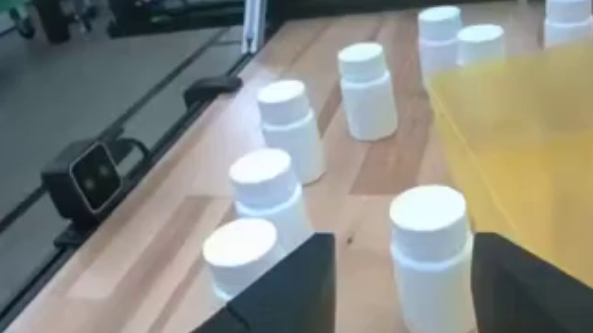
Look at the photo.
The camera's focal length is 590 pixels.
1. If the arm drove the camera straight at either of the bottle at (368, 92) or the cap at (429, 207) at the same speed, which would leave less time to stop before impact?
The cap
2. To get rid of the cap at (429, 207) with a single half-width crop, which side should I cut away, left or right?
Right
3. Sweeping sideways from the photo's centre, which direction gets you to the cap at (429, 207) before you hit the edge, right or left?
Right
